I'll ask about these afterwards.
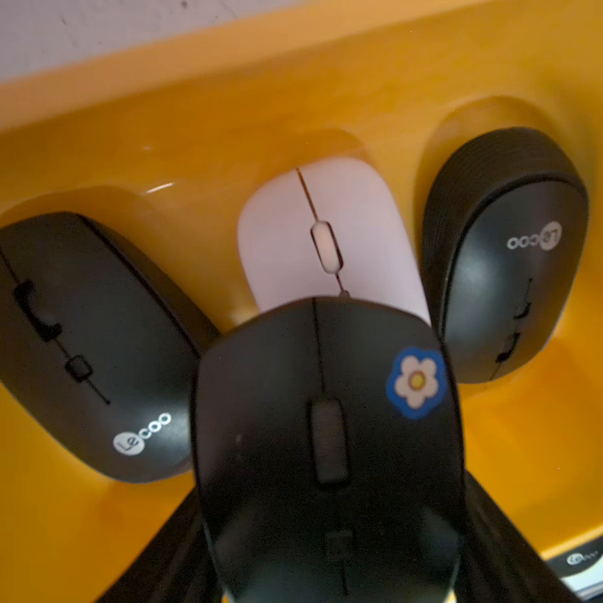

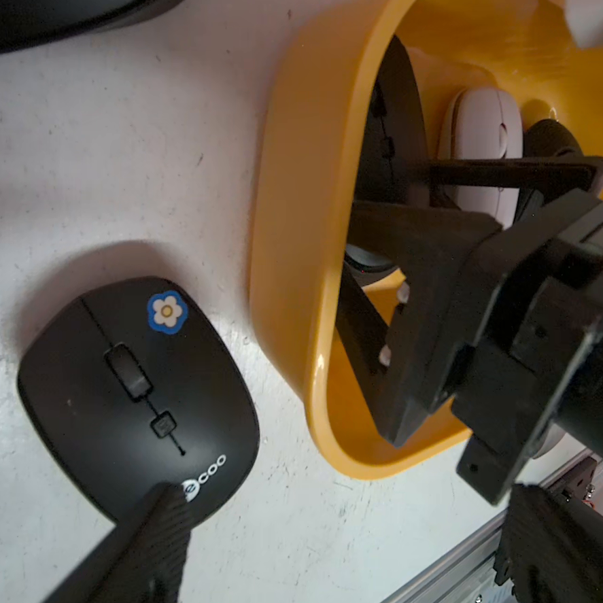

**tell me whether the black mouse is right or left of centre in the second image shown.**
Left.

